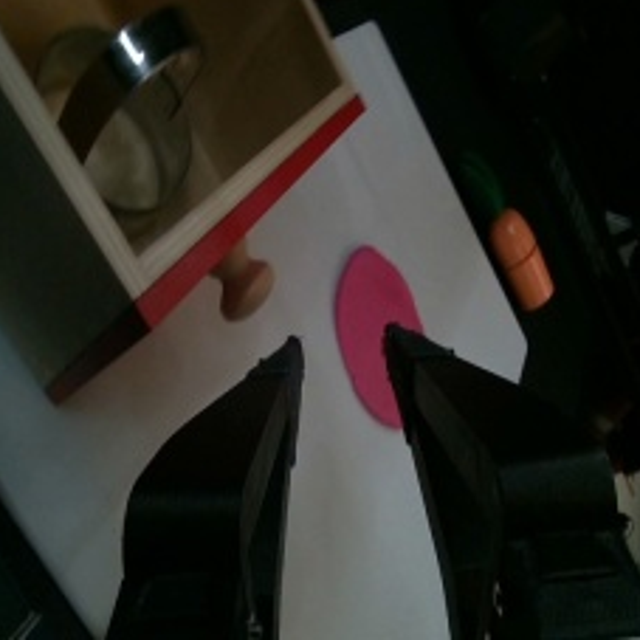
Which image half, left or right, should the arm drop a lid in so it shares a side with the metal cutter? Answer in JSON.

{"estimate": "left"}

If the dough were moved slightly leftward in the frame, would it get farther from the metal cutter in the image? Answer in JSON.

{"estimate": "no"}

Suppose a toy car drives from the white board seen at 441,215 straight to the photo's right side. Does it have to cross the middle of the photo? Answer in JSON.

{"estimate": "no"}

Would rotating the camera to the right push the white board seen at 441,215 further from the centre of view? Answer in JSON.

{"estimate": "no"}

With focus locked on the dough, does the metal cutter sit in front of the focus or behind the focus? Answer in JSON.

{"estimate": "in front of the focus"}

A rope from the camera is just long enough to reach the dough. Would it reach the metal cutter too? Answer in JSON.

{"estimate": "yes"}

